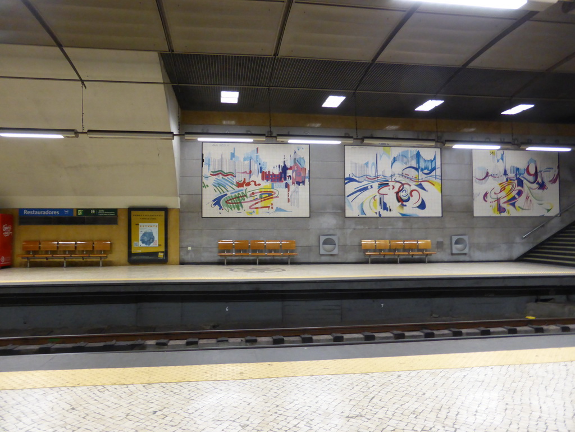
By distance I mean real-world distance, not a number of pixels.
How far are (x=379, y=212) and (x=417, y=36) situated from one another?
5.49 m

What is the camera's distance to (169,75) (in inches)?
300

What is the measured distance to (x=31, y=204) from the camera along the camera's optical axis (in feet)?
30.5

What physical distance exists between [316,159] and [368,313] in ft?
16.4

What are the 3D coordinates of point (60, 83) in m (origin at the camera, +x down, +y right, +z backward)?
(-2.91, -4.99, -7.40)

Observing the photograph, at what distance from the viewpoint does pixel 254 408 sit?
2.48m

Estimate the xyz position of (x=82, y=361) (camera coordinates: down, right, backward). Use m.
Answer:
(1.45, -2.05, -3.36)

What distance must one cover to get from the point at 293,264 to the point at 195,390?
7.26 metres

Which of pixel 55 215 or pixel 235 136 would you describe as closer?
pixel 235 136

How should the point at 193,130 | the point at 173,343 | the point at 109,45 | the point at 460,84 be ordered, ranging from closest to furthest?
the point at 173,343 < the point at 109,45 < the point at 460,84 < the point at 193,130

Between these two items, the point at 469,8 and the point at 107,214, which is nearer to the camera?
the point at 469,8

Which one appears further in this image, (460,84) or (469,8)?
(460,84)

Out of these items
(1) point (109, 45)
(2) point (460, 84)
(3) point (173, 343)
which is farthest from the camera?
(2) point (460, 84)

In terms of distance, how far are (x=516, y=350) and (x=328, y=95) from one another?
7.00 meters

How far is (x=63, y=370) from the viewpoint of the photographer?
314 cm

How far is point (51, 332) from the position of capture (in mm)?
6363

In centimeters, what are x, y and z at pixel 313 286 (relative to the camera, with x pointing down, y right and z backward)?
(142, 52, -679)

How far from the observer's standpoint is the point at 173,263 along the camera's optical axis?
31.7 ft

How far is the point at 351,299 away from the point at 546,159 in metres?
9.13

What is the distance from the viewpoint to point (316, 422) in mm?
2297

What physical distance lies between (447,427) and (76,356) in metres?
3.50

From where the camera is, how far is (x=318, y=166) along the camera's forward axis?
33.8 feet

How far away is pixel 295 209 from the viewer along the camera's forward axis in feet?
33.3
